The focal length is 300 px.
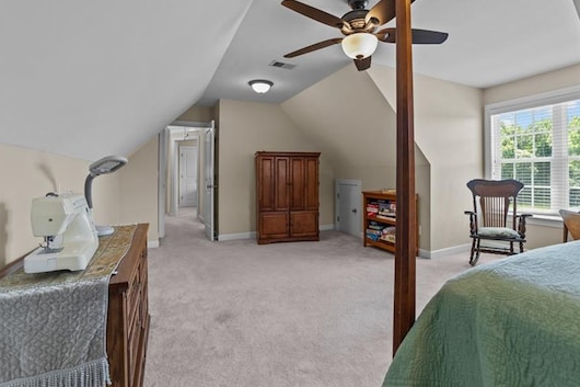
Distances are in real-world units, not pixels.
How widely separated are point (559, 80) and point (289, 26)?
3216 millimetres

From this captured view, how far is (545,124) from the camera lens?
137 inches

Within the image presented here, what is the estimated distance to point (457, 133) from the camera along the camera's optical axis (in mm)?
3908

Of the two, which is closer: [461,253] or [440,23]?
[440,23]

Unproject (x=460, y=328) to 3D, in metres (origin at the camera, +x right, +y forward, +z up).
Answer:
(0.42, 0.71, -0.33)

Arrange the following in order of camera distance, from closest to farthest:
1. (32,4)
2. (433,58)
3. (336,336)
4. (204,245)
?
(32,4)
(336,336)
(433,58)
(204,245)

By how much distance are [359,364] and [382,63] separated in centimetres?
299

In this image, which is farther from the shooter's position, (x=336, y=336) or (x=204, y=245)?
(x=204, y=245)

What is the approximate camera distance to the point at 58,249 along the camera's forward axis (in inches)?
45.4

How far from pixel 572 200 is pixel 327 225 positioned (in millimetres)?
3717

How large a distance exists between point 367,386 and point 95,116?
2042 mm

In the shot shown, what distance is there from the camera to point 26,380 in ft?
2.92

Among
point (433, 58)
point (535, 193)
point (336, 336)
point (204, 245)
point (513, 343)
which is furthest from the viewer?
point (204, 245)

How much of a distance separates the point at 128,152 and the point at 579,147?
5383mm

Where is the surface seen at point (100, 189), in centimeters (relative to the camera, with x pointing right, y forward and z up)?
(-176, 295, 5)

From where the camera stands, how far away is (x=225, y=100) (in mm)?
5057

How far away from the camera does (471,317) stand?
2.27 feet

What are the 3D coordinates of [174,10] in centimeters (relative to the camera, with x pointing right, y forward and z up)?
(-53, 141, 85)

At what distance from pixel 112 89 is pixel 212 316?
5.60 ft

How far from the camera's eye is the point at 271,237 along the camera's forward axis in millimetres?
4933

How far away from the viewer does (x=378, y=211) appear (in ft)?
14.1

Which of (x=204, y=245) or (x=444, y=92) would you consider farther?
(x=204, y=245)

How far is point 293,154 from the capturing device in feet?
16.4
